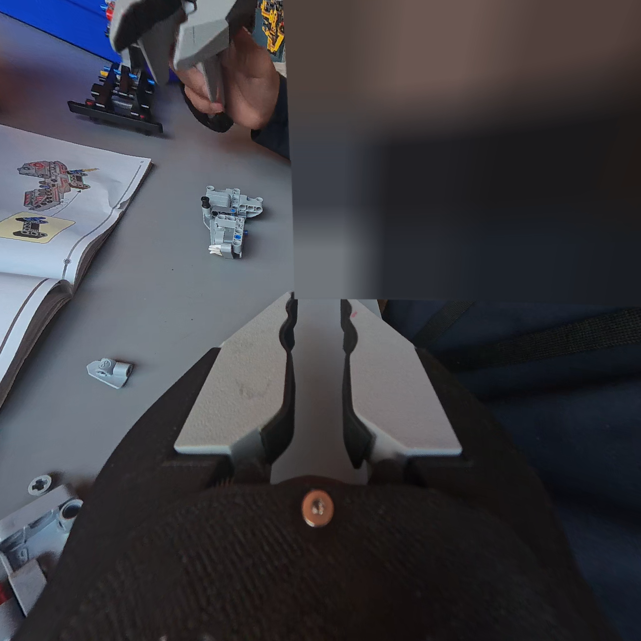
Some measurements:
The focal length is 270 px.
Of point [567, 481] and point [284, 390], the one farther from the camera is point [567, 481].
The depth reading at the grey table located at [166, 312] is 19 centimeters.
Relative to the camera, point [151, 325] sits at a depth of 18 centimeters.
